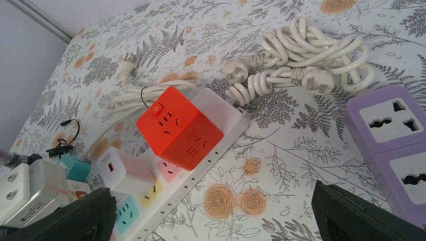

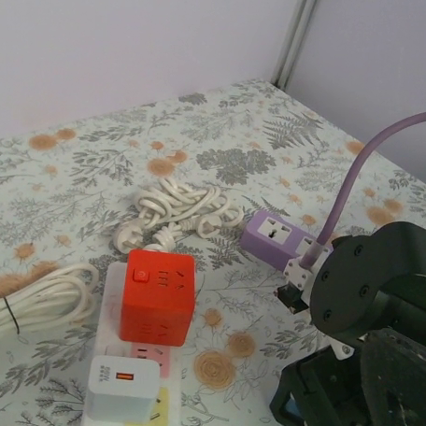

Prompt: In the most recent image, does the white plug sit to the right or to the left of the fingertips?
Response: left

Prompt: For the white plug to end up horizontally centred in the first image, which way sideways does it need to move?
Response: right

